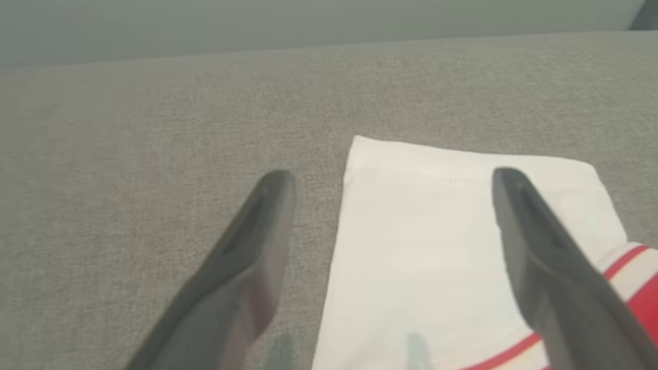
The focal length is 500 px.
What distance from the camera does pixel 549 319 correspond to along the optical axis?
0.072m

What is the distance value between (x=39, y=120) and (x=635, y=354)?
0.259m

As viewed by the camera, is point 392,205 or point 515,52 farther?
point 515,52

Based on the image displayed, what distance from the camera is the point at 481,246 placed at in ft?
0.667

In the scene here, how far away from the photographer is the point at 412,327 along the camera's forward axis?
18.3cm

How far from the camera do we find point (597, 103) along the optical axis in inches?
10.69

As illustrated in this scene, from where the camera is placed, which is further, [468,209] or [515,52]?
[515,52]

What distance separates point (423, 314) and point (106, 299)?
0.115 meters

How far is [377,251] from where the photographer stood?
0.203 metres

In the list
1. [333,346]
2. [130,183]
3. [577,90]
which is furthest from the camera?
[577,90]

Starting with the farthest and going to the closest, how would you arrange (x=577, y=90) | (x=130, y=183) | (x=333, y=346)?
(x=577, y=90) → (x=130, y=183) → (x=333, y=346)

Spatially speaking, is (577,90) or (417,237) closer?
(417,237)

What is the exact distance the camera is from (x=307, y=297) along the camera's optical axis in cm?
19.5

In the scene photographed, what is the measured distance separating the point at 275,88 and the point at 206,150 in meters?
0.053

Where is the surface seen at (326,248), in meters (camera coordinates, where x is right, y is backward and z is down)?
(-0.001, -0.208, 0.026)

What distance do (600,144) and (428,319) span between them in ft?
0.476

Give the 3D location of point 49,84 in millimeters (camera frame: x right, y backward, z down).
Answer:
(-137, -262, -50)

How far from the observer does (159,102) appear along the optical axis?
0.845ft

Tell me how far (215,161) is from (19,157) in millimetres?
83

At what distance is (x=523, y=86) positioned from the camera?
0.278 m

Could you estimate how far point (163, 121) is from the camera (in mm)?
249

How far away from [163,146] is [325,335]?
0.116 metres

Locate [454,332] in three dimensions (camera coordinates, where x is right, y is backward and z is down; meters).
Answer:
(0.046, -0.182, 0.054)
